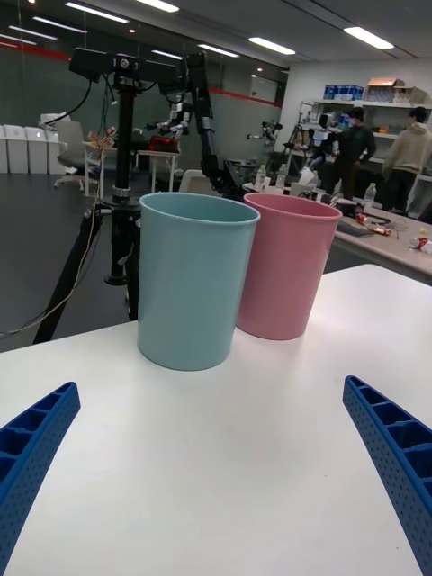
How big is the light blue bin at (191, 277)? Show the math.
True size: about 26.7 cm
Opposite edges: (196, 370), (200, 195)
Size in the image = sqrt((200 - 196)^2 + (370 - 195)^2) = 175 px
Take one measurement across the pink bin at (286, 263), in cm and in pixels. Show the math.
True size: about 26.8 cm
Opposite edges: (284, 341), (293, 196)
Size in the image = sqrt((293 - 284)^2 + (341 - 196)^2) = 145 px
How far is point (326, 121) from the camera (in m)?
5.673
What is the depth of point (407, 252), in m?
1.656
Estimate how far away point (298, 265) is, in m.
0.553
